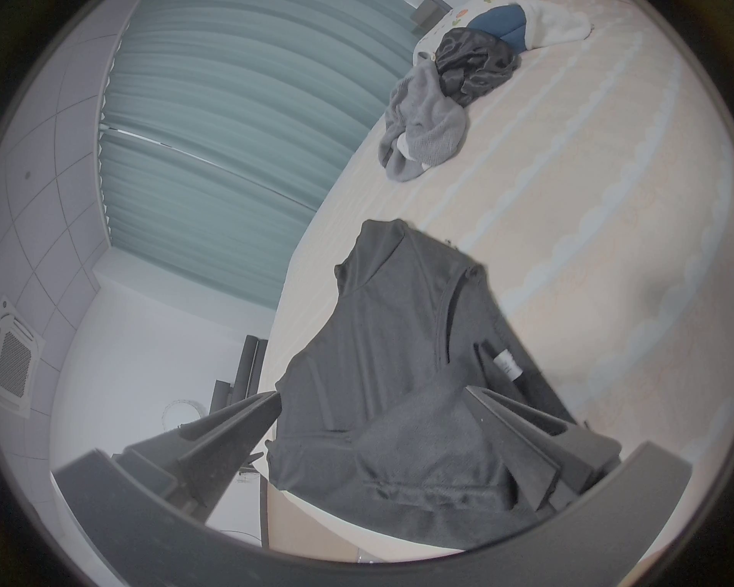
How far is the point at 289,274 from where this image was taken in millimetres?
1288

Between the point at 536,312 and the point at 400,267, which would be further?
the point at 400,267

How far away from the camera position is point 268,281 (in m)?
2.238

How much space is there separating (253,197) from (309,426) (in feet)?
5.821

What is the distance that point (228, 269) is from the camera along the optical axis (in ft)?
6.631

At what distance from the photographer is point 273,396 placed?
84mm

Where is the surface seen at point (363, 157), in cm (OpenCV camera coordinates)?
(-1.6, -56.7, 73.4)

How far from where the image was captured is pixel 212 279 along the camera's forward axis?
2092 mm

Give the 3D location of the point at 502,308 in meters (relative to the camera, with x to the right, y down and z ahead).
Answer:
(0.102, 0.011, 0.132)

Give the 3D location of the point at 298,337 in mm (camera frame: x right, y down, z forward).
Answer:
(-203, 131, 566)

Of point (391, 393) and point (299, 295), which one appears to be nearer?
point (391, 393)

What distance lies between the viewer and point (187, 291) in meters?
1.944

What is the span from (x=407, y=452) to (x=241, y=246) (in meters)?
2.230

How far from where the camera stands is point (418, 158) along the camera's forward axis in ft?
0.866

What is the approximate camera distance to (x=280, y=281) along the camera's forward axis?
2.258 metres

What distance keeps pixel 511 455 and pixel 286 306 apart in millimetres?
1028

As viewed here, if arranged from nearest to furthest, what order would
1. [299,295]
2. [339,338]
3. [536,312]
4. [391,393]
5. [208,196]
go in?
[536,312]
[391,393]
[339,338]
[299,295]
[208,196]

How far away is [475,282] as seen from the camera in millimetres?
154

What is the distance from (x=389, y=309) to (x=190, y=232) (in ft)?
7.723

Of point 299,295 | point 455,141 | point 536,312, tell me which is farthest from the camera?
point 299,295

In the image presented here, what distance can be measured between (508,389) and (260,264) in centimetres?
233.1

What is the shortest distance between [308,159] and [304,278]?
105.9 centimetres

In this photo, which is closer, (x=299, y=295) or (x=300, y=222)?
(x=299, y=295)
